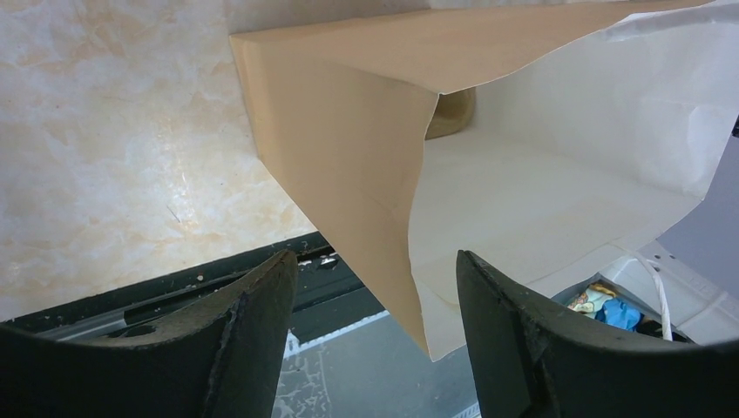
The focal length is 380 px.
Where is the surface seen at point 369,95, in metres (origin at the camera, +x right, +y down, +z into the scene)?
(-0.002, -0.038, 0.124)

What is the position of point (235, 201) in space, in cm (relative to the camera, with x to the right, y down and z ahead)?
(-13.5, -0.7, 36.3)

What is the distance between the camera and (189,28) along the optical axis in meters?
0.290

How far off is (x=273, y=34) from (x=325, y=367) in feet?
1.363

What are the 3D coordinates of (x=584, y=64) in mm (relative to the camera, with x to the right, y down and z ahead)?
(146, -102, 261)

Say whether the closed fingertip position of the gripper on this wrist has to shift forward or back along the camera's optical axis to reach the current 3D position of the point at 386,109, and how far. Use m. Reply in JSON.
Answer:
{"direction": "back", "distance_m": 0.032}

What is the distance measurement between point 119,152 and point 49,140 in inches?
1.71

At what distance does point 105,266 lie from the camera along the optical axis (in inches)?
12.86

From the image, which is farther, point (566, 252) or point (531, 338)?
point (566, 252)

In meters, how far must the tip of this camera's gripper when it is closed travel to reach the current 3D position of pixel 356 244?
0.027

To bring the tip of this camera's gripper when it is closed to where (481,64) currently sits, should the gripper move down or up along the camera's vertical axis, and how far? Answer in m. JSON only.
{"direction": "up", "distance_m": 0.062}

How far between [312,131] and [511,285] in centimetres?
12.3

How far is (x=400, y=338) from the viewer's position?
566 mm

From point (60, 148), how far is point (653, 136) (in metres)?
0.417

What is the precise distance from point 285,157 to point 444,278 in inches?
5.27

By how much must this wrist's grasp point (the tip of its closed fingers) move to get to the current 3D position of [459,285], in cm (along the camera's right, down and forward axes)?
(3.2, 1.0, -0.5)

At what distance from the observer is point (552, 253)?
0.201m

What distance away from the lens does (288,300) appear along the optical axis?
137mm

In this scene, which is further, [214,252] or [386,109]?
[214,252]

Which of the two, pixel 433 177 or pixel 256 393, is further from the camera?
pixel 433 177

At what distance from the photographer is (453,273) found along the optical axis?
0.647 feet

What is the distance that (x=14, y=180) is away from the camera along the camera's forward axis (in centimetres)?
27.2

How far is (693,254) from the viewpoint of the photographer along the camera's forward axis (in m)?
0.693

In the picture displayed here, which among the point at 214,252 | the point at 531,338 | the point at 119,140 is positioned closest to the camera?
the point at 531,338

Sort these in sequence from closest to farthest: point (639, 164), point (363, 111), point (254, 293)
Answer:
point (254, 293) < point (363, 111) < point (639, 164)

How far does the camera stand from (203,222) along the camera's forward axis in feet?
1.165

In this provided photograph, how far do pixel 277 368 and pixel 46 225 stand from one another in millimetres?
286
